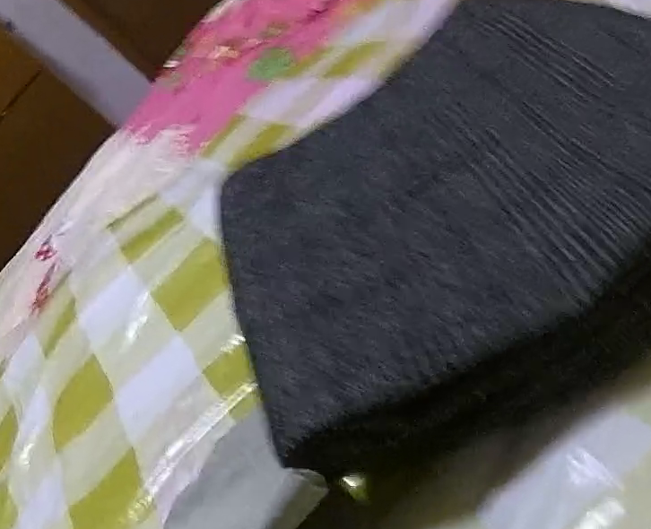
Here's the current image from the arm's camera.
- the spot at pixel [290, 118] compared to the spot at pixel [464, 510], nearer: the spot at pixel [464, 510]
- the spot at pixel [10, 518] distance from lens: 39.2 centimeters
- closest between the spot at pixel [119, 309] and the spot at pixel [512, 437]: the spot at pixel [512, 437]
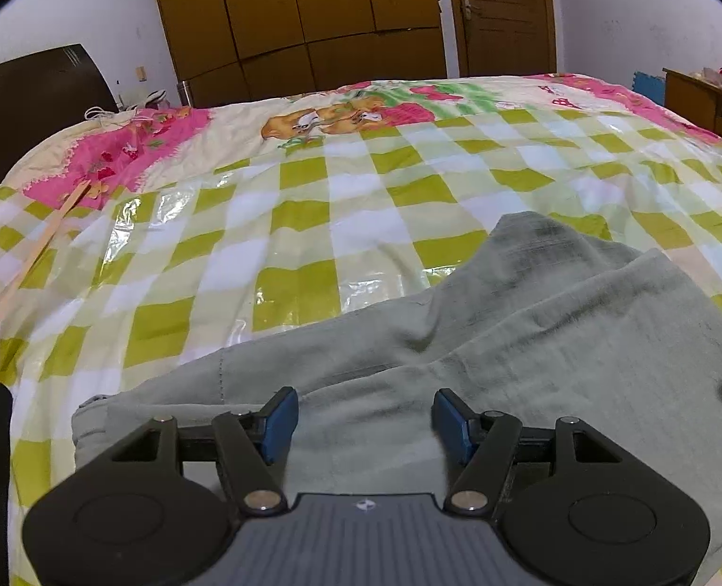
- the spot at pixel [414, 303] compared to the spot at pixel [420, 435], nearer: the spot at pixel [420, 435]
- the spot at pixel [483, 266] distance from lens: 19.0 centimeters
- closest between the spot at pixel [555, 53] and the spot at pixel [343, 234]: the spot at pixel [343, 234]
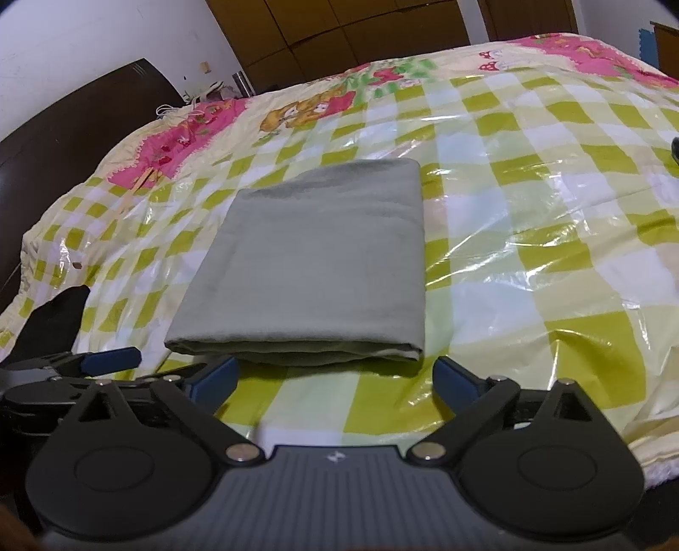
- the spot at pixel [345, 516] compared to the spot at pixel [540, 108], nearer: the spot at pixel [345, 516]
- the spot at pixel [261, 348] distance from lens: 20.0 centimeters
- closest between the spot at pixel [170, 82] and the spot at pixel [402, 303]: the spot at pixel [402, 303]
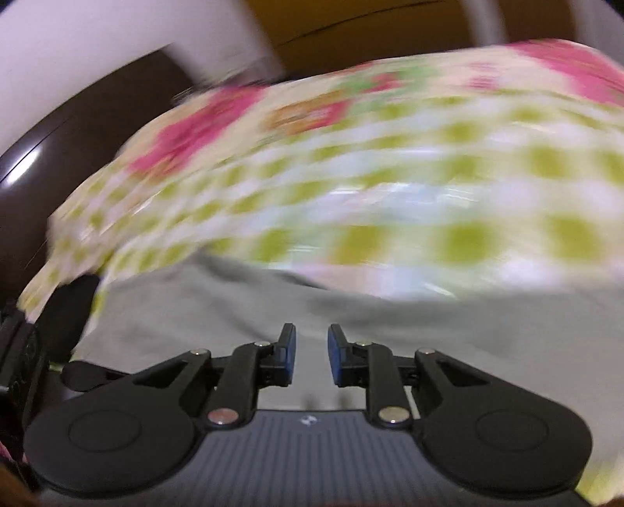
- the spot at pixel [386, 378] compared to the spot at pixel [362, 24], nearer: the spot at pixel [386, 378]
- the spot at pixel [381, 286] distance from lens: 25.6 centimeters
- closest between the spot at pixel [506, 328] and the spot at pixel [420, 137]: the spot at pixel [506, 328]
